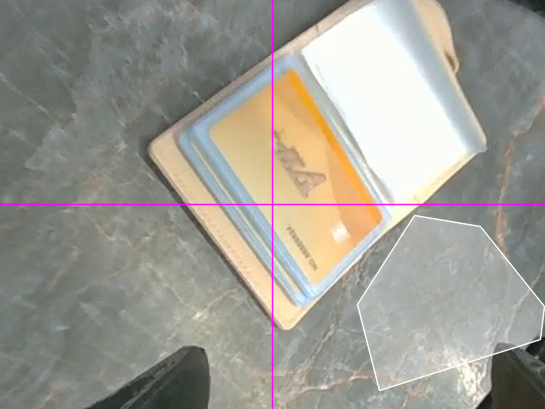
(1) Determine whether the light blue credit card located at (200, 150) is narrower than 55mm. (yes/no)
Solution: No
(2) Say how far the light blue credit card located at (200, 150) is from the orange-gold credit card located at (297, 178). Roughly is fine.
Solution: 47mm
